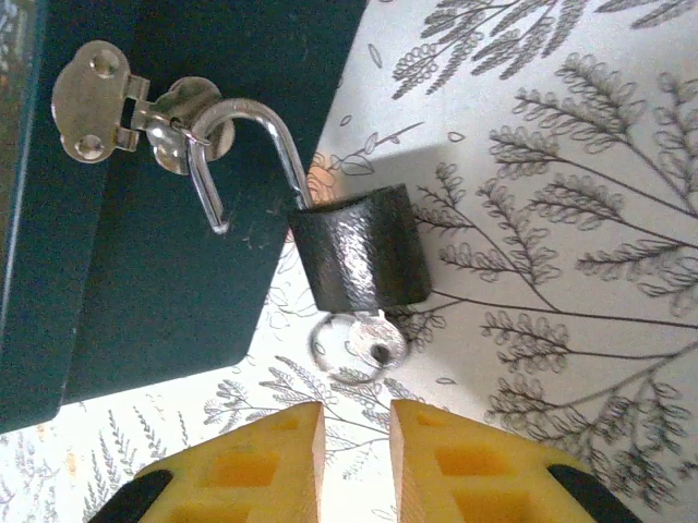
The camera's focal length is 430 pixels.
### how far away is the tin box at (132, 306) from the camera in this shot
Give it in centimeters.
approximately 11.2 cm

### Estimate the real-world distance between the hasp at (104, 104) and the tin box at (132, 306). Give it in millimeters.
approximately 53 mm

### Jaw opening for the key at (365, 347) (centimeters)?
approximately 1.8 cm

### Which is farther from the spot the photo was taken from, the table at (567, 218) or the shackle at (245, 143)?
the shackle

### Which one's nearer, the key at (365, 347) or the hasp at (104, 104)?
the hasp

